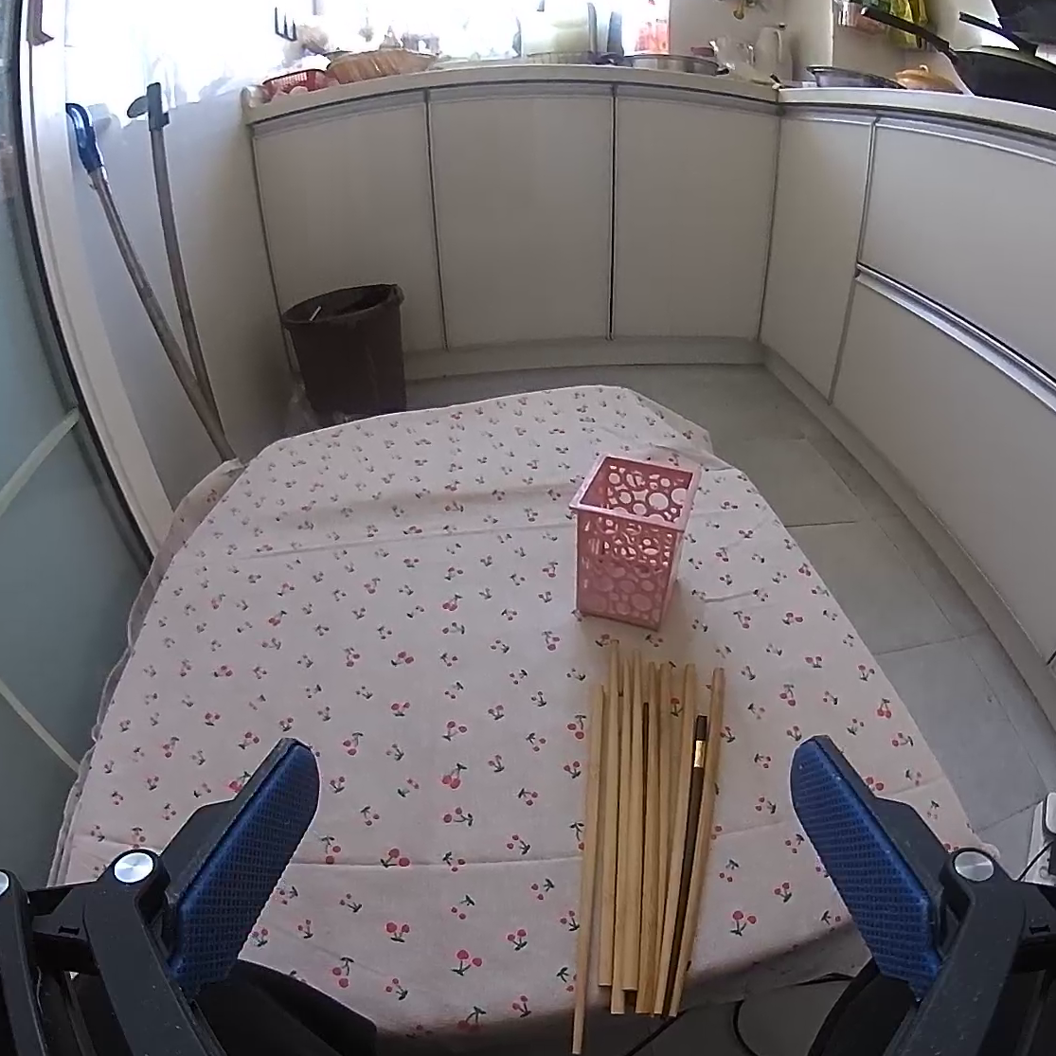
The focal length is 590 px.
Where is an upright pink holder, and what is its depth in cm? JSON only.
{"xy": [635, 552], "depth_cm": 39.4}
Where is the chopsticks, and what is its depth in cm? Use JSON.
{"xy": [649, 818], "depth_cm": 32.0}
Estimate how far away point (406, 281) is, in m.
1.187
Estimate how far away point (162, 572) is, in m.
0.500
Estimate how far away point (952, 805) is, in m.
0.311
